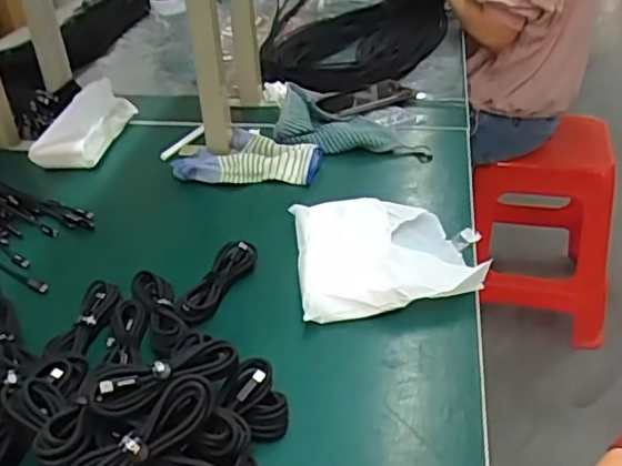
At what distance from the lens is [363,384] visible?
527 mm

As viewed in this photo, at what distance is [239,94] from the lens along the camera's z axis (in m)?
1.015

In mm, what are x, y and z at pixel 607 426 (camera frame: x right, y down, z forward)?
(664, 435, 1429)

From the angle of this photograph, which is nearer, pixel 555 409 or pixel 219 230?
pixel 219 230

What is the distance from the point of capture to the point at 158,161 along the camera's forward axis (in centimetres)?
86.2

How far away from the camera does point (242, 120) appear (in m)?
0.953

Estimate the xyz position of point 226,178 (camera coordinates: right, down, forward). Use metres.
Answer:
(-0.107, -0.069, 0.798)

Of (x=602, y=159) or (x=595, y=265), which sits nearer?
(x=602, y=159)

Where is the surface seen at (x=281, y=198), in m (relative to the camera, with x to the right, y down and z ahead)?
(-0.036, -0.043, 0.778)

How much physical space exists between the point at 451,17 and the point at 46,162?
818 mm

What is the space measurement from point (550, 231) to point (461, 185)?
124.4 cm

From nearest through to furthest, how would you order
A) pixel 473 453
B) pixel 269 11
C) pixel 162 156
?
pixel 473 453 → pixel 162 156 → pixel 269 11

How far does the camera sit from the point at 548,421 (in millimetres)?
1424

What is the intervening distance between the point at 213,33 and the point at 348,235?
0.312 m

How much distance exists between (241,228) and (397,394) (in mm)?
323

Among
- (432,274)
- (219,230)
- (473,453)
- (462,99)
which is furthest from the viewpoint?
(462,99)

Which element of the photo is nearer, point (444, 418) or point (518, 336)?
point (444, 418)

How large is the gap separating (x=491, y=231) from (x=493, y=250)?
6.1cm

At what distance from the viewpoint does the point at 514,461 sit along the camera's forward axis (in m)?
1.338

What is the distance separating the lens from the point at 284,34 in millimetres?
1264

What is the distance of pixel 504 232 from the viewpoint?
1.948 m

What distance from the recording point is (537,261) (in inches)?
78.50
